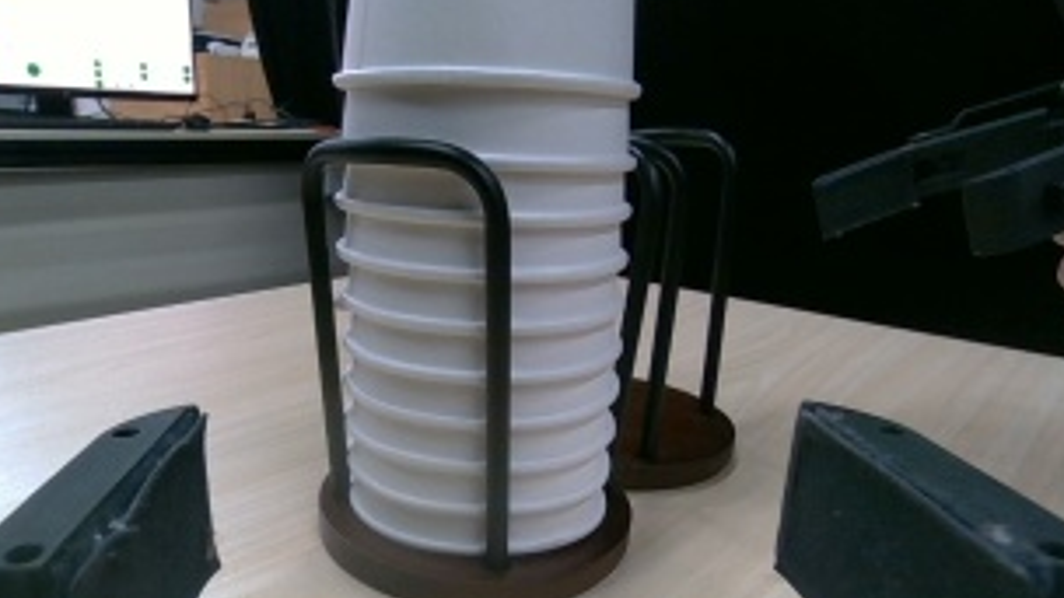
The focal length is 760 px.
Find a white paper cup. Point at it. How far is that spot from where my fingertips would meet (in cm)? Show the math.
Where the fingertips would meet: pixel (488, 449), depth ~ 11.4 cm
White paper cup: pixel (544, 22), depth ~ 18.1 cm
Ahead = object depth - fingertip depth = 18.1 - 11.4 = 6.7 cm
Right of the fingertips ~ 1.9 cm
Down from the fingertips ~ -9.8 cm
Distance = sqrt(ahead**2 + right**2 + down**2) = sqrt(6.7**2 + 1.9**2 + (-9.8)**2) = 12.0 cm
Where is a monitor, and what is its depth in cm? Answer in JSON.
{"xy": [50, 40], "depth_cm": 160.8}
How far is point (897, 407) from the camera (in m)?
0.393
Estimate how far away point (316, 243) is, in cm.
22.6
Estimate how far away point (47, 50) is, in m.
1.610
